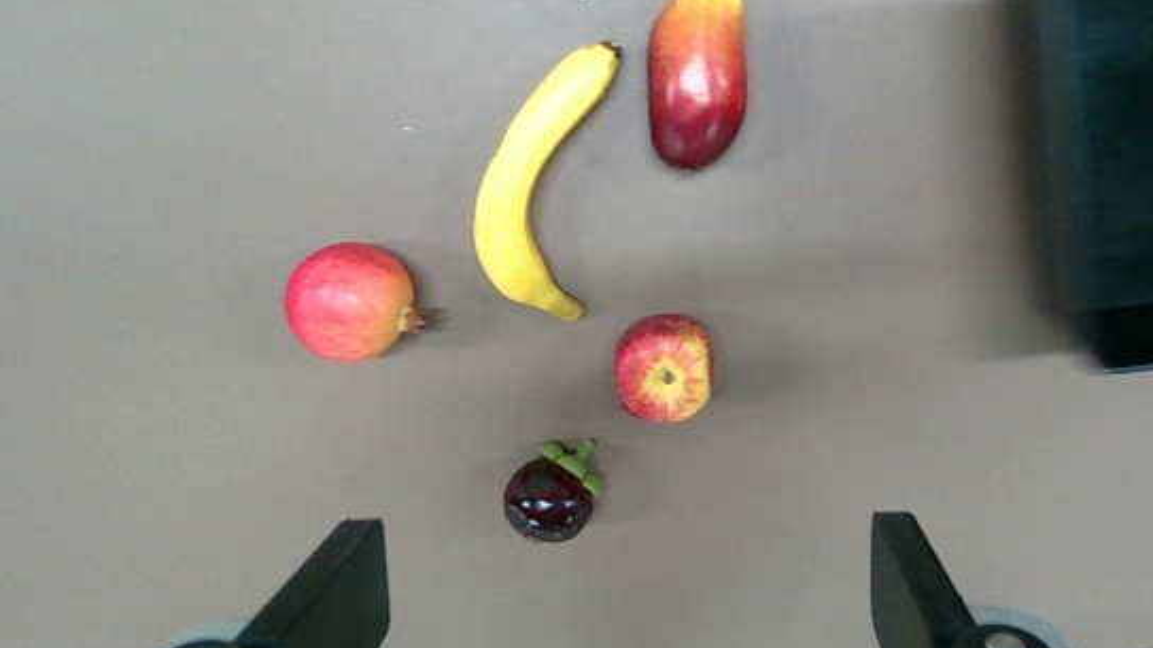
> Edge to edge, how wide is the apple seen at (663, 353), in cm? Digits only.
6.4
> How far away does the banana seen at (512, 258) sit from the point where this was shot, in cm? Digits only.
54.0
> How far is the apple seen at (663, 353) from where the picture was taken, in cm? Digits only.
53.1
